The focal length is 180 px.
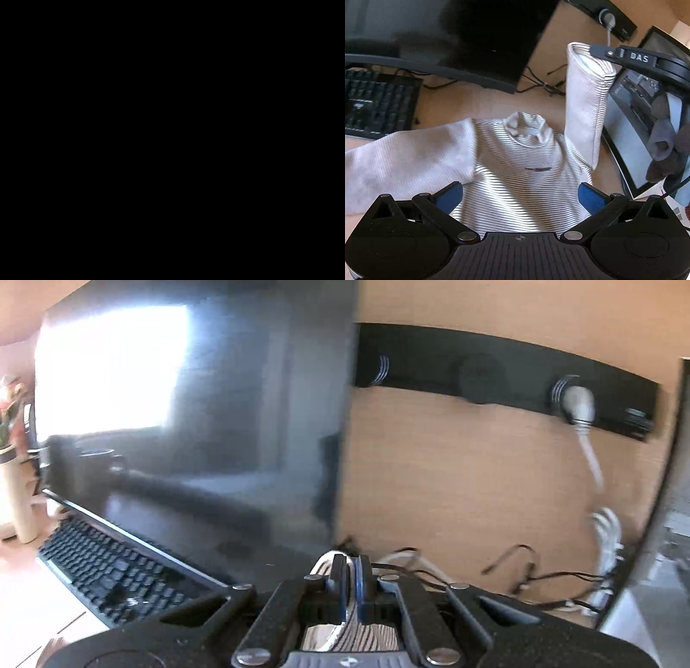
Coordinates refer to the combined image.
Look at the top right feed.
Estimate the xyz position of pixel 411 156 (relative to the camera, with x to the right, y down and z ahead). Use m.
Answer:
(-0.159, 0.026, 0.238)

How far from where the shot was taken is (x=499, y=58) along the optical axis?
27.8 centimetres

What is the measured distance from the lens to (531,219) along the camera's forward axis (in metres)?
0.26

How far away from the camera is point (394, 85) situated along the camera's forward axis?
0.846ft

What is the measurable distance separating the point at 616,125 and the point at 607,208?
0.51 m

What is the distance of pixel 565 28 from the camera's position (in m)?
0.43

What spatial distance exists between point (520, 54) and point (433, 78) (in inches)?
9.40

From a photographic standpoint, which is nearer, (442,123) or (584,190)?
(584,190)

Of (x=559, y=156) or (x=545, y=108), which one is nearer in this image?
(x=559, y=156)

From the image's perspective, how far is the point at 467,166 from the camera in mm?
266

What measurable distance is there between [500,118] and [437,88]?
162mm

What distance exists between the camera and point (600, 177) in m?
0.42

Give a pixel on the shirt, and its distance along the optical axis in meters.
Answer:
(519, 164), 0.335 meters

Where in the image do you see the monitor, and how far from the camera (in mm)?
(442, 29), 223 mm

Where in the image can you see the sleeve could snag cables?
(543, 84)

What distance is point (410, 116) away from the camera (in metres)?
0.26

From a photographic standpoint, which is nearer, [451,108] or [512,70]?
[512,70]

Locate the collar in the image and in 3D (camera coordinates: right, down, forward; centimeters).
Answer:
[526,130], at (2.1, -2.1, 40.0)

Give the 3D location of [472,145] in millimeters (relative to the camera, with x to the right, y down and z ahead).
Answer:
(-73, 9, 292)

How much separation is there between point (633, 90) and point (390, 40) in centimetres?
61.5

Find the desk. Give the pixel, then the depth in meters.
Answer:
[543, 106], 0.518 meters

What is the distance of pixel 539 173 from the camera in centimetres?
33.7
